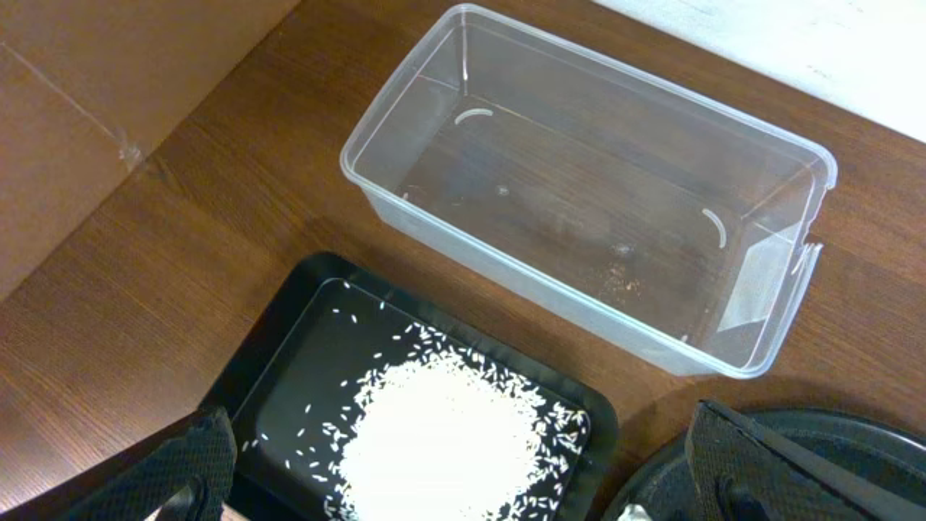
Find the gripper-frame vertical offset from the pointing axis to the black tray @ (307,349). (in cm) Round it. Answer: down by 16 centimeters
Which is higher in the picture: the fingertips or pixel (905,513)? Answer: the fingertips
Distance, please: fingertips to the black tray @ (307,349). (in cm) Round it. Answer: ~32 centimeters
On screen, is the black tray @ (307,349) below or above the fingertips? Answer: above
